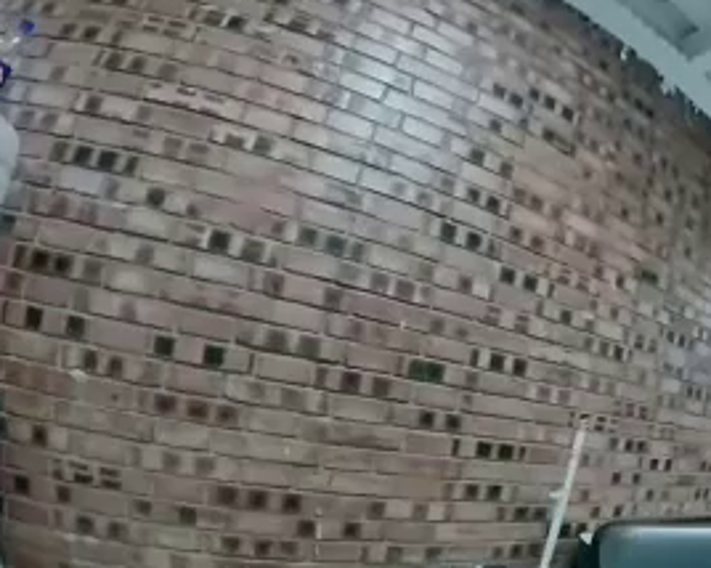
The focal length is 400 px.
**Question:** How far away from the viewer does point column 632, row 285 sit? (Unit: millimeters)
**Answer:** 1115

**Question:** please estimate depth for point column 205, row 436
(Unit: millimeters)
**Answer:** 864

**Question:** From the camera, how far is point column 550, row 426? (Unit: millimeters)
**Answer:** 991

**Question:** Between point column 638, row 497 and point column 205, row 436, how far is it? (Unit: millimeters)
**Answer:** 1351

**Question:** Please give distance of point column 550, row 426 from point column 489, row 189. (Unit: millimeters)
**Answer:** 696

**Question:** At what distance from the camera does point column 638, row 497 appear? (Unit: millimeters)
**Answer:** 1001

